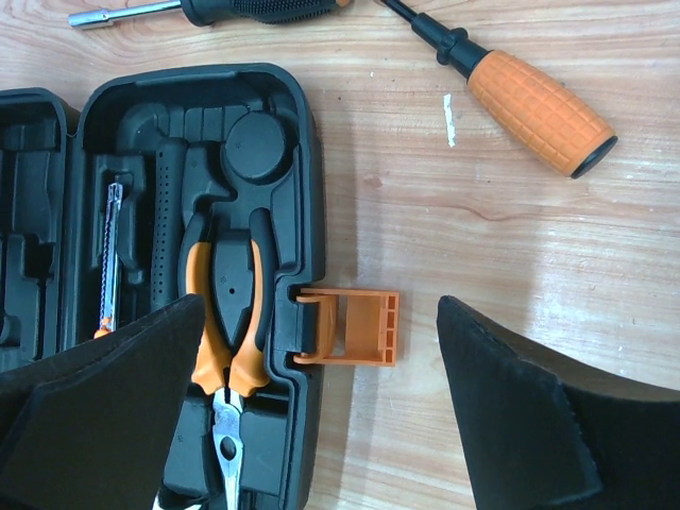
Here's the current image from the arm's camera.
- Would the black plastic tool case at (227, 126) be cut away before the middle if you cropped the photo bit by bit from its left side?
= yes
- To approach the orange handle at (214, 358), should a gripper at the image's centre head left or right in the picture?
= left
